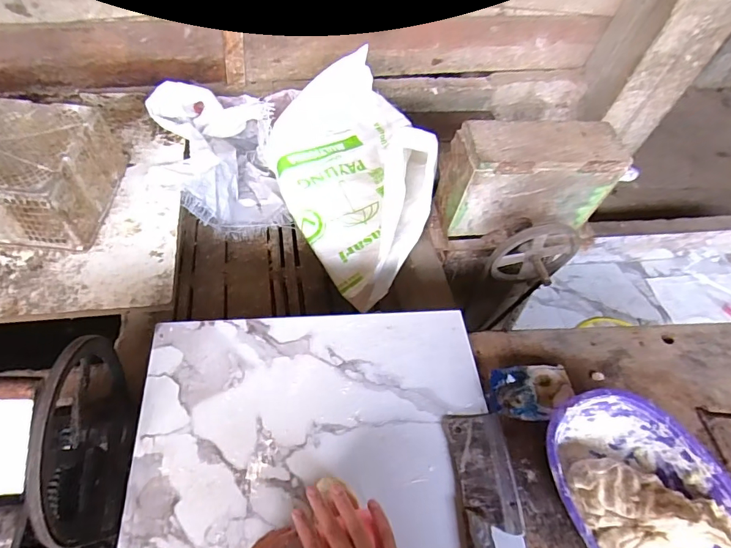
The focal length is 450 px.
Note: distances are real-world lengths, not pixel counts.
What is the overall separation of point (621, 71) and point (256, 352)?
5.413ft

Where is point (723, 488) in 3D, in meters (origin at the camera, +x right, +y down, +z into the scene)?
(0.458, 0.276, 0.606)

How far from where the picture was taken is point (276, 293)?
1204mm

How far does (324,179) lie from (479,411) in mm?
761

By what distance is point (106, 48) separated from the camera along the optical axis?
4.242ft

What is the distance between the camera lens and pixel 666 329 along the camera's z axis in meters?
0.819

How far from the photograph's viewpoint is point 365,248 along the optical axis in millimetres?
1126

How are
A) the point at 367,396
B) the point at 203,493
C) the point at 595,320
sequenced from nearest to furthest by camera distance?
the point at 203,493 → the point at 367,396 → the point at 595,320

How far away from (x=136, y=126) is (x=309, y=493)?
1.185 metres

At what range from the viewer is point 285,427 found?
0.620m

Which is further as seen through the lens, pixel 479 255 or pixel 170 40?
pixel 170 40

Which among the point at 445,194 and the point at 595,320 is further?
the point at 595,320

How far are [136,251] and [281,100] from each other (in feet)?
2.282

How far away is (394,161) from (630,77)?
43.46 inches

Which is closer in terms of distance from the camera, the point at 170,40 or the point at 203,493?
the point at 203,493

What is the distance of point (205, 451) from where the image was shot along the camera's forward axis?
588 millimetres

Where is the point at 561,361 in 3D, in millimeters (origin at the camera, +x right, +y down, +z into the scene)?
(317, 143, 752)

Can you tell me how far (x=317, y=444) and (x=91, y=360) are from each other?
338 millimetres

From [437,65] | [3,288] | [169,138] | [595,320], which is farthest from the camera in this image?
[595,320]

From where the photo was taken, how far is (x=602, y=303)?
189.7 cm

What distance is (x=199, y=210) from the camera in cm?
118.9

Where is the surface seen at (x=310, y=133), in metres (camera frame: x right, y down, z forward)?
(-0.161, -0.404, 1.281)

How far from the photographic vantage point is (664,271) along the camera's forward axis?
2.052 metres
